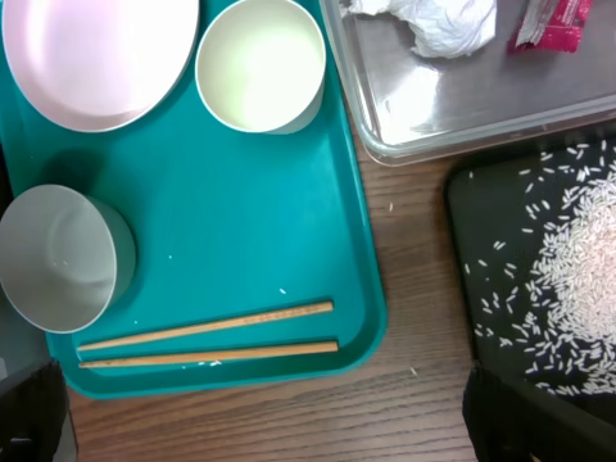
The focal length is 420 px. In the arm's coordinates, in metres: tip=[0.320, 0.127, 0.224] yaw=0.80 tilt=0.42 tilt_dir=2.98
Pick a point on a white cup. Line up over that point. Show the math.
White cup: at (262, 51)
Going straight down, the gripper lands at: (339, 249)
Offset right in the picture: about -0.041 m
Offset up in the picture: about 0.124 m
Picture right, in the arm's axes = (cos(yaw), sin(yaw)) = (cos(0.80), sin(0.80)) = (0.697, 0.717)
Picture up, in the arm's axes = (-sin(yaw), cos(yaw)) = (-0.717, 0.697)
Move = offset right * picture right + offset up * picture up = -0.041 * (0.697, 0.717) + 0.124 * (-0.717, 0.697) = (-0.117, 0.057) m
New position = tip + move = (0.320, 0.127) + (-0.117, 0.057) = (0.203, 0.184) m
Length of the move = sqrt((-0.117)^2 + 0.057^2) = 0.130 m
Already lined up (within 0.02 m)? 0.130 >= 0.02, so no
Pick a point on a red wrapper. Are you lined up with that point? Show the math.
Red wrapper: at (551, 31)
Going straight down, the gripper lands at: (339, 249)
Offset right in the picture: about 0.117 m
Offset up in the picture: about 0.133 m
Picture right, in the arm's axes = (cos(yaw), sin(yaw)) = (cos(0.80), sin(0.80)) = (0.697, 0.717)
Picture up, in the arm's axes = (-sin(yaw), cos(yaw)) = (-0.717, 0.697)
Move = offset right * picture right + offset up * picture up = 0.117 * (0.697, 0.717) + 0.133 * (-0.717, 0.697) = (-0.014, 0.177) m
New position = tip + move = (0.320, 0.127) + (-0.014, 0.177) = (0.306, 0.304) m
Length of the move = sqrt((-0.014)^2 + 0.177^2) = 0.178 m
Lined up (within 0.02 m)? 0.178 >= 0.02, so no
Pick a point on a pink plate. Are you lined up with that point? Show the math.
Pink plate: at (96, 51)
Going straight down, the gripper lands at: (339, 249)
Offset right in the picture: about -0.209 m
Offset up in the picture: about 0.162 m
Picture right, in the arm's axes = (cos(yaw), sin(yaw)) = (cos(0.80), sin(0.80)) = (0.697, 0.717)
Picture up, in the arm's axes = (-sin(yaw), cos(yaw)) = (-0.717, 0.697)
Move = offset right * picture right + offset up * picture up = -0.209 * (0.697, 0.717) + 0.162 * (-0.717, 0.697) = (-0.262, -0.037) m
New position = tip + move = (0.320, 0.127) + (-0.262, -0.037) = (0.058, 0.090) m
Length of the move = sqrt((-0.262)^2 + (-0.037)^2) = 0.265 m
Lined up (within 0.02 m)? 0.265 >= 0.02, so no
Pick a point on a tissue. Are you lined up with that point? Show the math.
Tissue: at (451, 23)
Going straight down, the gripper lands at: (339, 249)
Offset right in the picture: about 0.066 m
Offset up in the picture: about 0.145 m
Picture right, in the arm's axes = (cos(yaw), sin(yaw)) = (cos(0.80), sin(0.80)) = (0.697, 0.717)
Picture up, in the arm's axes = (-sin(yaw), cos(yaw)) = (-0.717, 0.697)
Move = offset right * picture right + offset up * picture up = 0.066 * (0.697, 0.717) + 0.145 * (-0.717, 0.697) = (-0.058, 0.148) m
New position = tip + move = (0.320, 0.127) + (-0.058, 0.148) = (0.262, 0.275) m
Length of the move = sqrt((-0.058)^2 + 0.148^2) = 0.159 m
Lined up (within 0.02 m)? 0.159 >= 0.02, so no
